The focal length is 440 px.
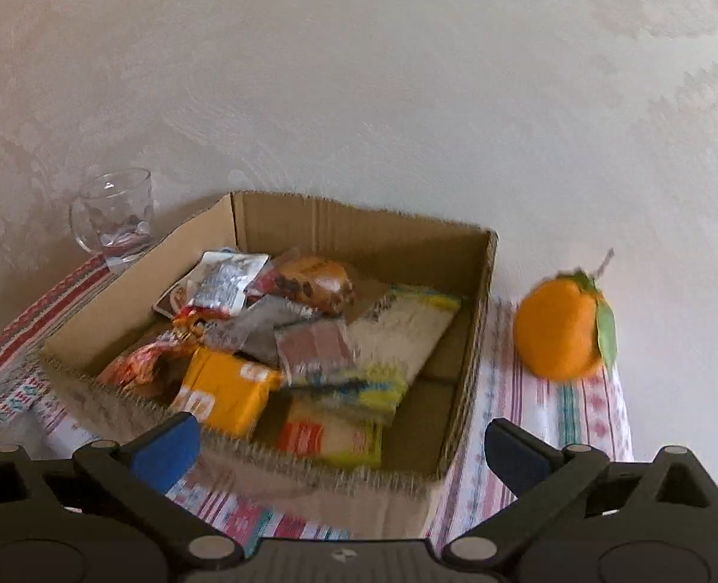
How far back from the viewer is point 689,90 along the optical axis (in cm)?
25.5

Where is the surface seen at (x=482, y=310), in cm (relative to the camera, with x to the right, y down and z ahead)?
(8.0, 1.2, 27.7)

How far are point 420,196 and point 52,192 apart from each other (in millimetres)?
501

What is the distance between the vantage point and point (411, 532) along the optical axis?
188 mm

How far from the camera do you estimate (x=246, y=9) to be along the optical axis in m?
0.325

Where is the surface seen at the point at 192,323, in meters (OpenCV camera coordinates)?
(-0.122, 0.022, 0.307)

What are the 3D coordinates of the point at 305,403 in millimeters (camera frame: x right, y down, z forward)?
(-30, 64, 245)

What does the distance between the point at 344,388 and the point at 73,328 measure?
185 millimetres

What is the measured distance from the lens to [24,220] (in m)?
0.549

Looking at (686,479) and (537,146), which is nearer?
(686,479)

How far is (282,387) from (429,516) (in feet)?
0.377

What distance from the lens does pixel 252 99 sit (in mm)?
371

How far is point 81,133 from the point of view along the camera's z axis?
0.438 metres

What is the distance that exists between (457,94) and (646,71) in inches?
6.34

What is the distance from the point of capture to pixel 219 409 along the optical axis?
0.752ft

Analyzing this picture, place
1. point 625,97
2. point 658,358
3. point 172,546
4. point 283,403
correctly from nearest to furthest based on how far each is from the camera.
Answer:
point 172,546, point 283,403, point 625,97, point 658,358

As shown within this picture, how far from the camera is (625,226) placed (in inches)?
13.02

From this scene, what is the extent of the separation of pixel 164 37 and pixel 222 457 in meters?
0.392

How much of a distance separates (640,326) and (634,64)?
24.5 centimetres

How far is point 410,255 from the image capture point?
1.273 ft

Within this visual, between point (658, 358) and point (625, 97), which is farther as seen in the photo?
point (658, 358)

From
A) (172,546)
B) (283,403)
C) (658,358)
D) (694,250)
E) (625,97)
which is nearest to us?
(172,546)

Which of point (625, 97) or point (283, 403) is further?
point (625, 97)
